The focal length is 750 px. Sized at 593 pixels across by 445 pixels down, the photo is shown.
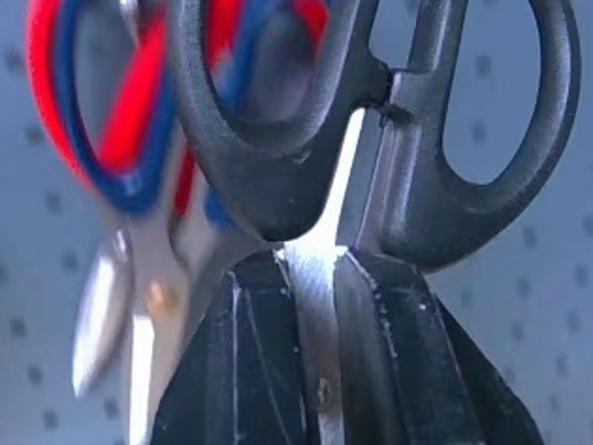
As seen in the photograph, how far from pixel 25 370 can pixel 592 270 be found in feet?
0.732

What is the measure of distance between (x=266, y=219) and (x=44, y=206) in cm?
15.1

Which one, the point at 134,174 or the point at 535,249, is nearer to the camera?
the point at 134,174

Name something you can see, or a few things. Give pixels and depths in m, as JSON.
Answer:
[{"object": "small black-handled scissors", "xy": [373, 76], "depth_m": 0.110}]

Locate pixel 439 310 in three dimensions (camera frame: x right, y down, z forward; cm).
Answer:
(1.6, 1.0, 8.4)

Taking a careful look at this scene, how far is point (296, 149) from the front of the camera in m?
0.105

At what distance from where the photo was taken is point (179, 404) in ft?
0.240

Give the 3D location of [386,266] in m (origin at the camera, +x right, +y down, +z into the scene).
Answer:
(0.011, 0.006, 0.094)

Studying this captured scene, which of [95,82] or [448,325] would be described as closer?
[448,325]

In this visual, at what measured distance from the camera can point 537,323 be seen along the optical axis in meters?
0.306

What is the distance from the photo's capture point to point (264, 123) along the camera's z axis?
10.6 cm

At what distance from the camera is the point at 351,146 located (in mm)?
110

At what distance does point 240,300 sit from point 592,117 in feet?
0.682

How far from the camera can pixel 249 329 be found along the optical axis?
8.0 centimetres

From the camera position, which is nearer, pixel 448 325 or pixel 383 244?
pixel 448 325

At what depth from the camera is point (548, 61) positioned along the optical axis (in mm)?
122

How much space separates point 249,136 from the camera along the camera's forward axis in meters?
0.104

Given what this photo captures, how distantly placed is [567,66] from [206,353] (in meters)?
0.078
